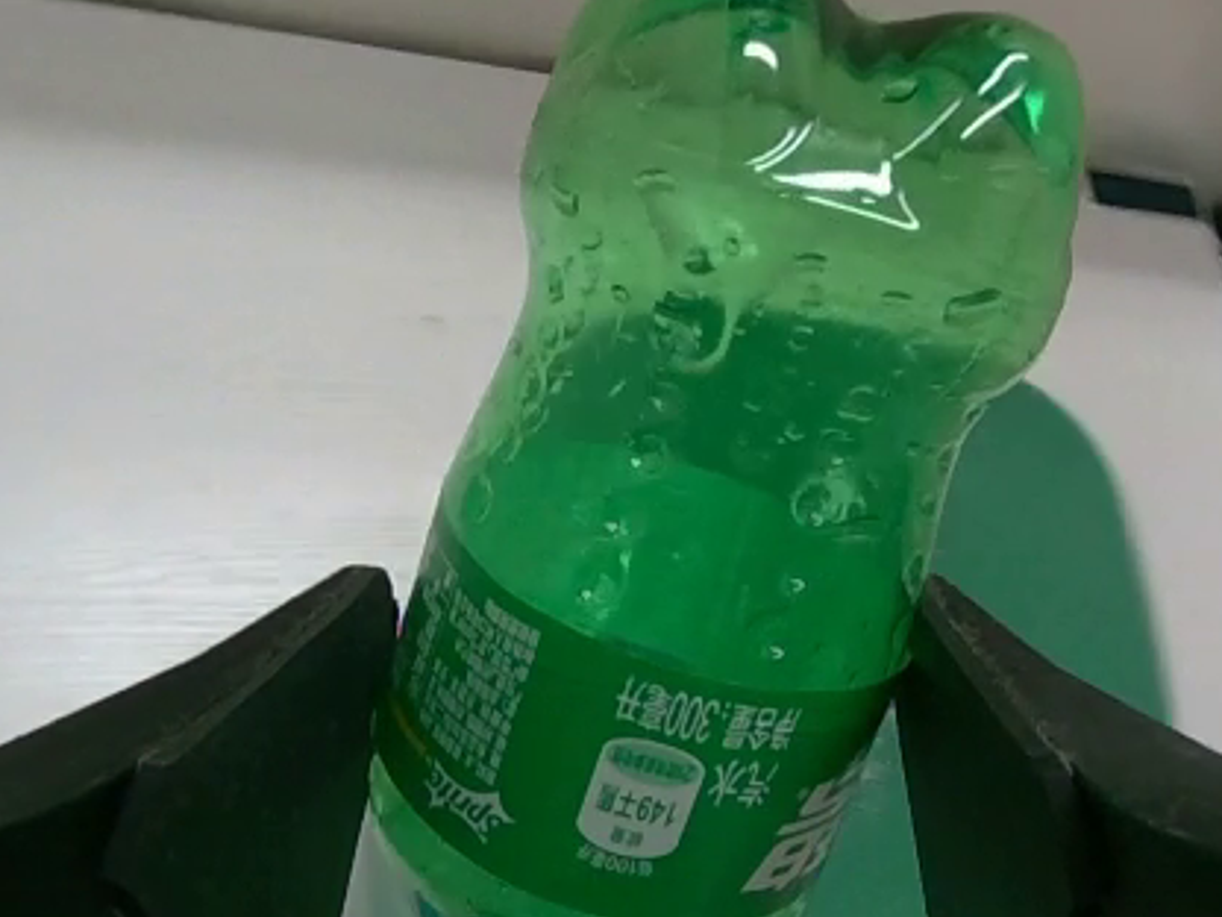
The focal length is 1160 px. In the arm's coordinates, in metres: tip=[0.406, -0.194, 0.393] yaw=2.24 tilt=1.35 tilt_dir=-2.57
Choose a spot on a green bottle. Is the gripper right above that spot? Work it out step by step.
Green bottle: pixel (732, 457)
Where the gripper would land: (638, 596)
Gap right in the image ≈ -0.006 m (measured in the arm's xy plane; from this camera angle, the point appears right of the landing spot)
Gap up in the image ≈ 0.001 m
Image right, in the arm's axes = (cos(yaw), sin(yaw)) = (cos(2.24), sin(2.24)) = (-0.620, 0.784)
Image up, in the arm's axes = (-sin(yaw), cos(yaw)) = (-0.784, -0.620)
Move = gap right · image right + gap up · image up = -0.006 · (-0.620, 0.784) + 0.001 · (-0.784, -0.620) = (0.003, -0.005) m
Goal = tip + move = (0.406, -0.194) + (0.003, -0.005) = (0.409, -0.199) m
Distance to move = √(0.003² + (-0.005)²) = 0.006 m
Lined up (within 0.02 m)? 0.006 < 0.02, so yes
